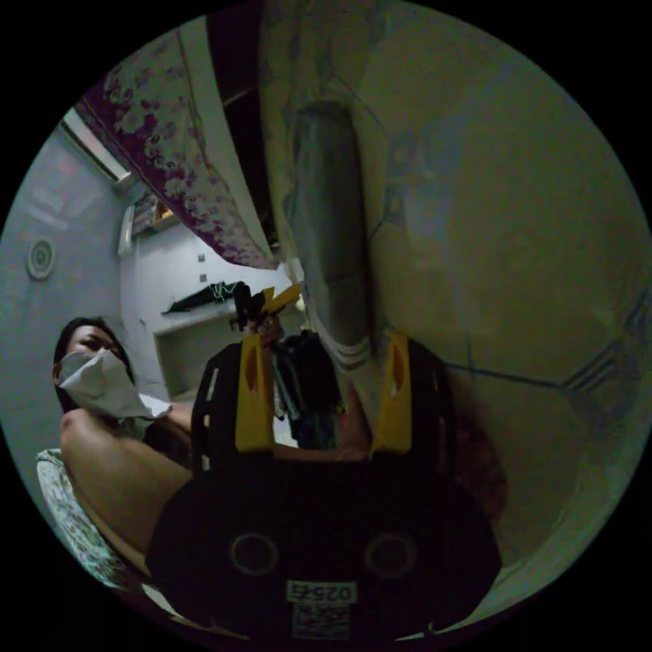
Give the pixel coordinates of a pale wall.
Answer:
[40,204]

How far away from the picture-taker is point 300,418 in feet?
2.615

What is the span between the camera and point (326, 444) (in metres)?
0.781
